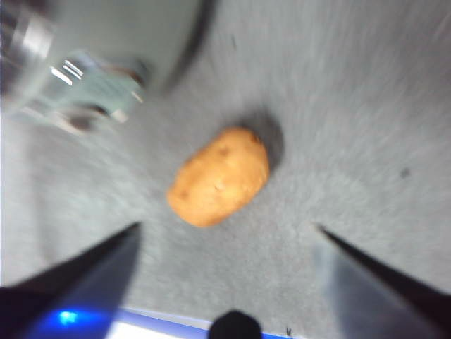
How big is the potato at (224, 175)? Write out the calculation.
Actual span ≈ 8.9 cm
Edges: (178, 213), (263, 144)
Span in the image = √((263 - 178)² + (213 - 144)²) = 109 px
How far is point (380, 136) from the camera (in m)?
0.22
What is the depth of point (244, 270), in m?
0.30
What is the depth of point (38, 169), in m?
0.48
